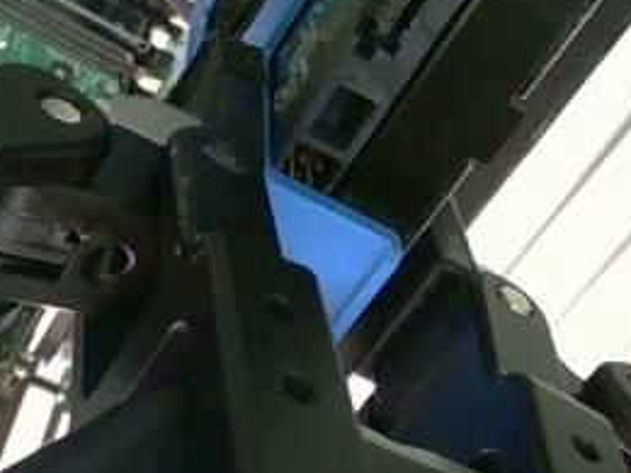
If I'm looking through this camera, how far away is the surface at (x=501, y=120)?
About 0.130m from the camera.
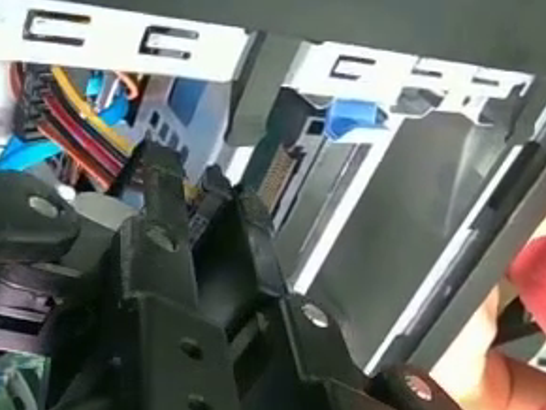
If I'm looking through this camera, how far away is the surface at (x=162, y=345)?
About 0.090m from the camera.
